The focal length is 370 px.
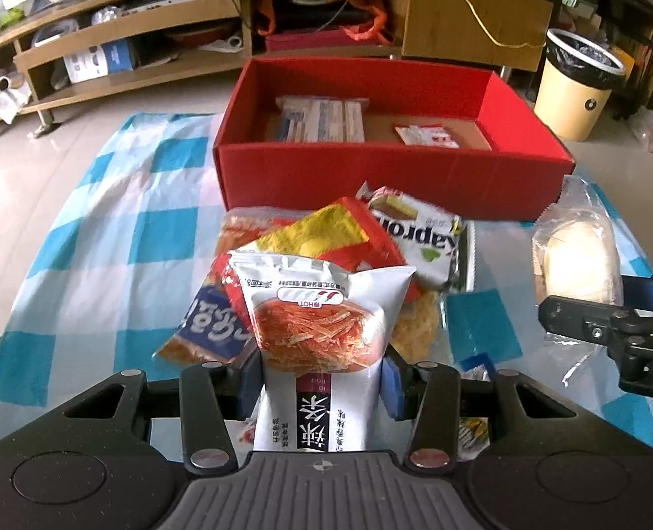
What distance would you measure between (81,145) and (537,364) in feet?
3.70

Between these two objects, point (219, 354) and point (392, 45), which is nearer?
point (219, 354)

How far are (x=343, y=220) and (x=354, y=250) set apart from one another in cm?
2.5

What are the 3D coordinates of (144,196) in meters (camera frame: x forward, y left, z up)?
(0.307, 0.165, 0.063)

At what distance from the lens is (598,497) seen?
40mm

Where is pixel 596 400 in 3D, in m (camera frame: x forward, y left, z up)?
(0.208, -0.198, -0.099)

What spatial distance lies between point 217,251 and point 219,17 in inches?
30.53

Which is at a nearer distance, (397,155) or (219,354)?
(219,354)

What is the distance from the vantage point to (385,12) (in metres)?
0.84

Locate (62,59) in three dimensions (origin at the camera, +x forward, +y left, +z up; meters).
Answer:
(0.805, 0.819, 0.639)

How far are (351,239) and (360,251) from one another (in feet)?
0.03

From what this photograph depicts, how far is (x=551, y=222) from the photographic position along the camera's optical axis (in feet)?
0.56

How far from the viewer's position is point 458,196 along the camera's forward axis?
28.0 centimetres

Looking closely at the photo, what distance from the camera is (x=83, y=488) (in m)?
0.04

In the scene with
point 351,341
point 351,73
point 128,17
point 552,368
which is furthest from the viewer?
point 128,17

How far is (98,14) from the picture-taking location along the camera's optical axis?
26.44 inches

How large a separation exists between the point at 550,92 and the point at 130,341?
113.7 centimetres

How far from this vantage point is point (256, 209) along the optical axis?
0.28m

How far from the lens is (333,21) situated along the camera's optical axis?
0.84 m

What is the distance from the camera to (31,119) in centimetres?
96.7

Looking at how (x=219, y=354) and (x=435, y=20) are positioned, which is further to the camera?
(x=435, y=20)

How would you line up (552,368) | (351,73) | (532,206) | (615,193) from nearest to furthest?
(552,368) < (532,206) < (351,73) < (615,193)

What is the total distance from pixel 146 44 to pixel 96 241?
927 millimetres
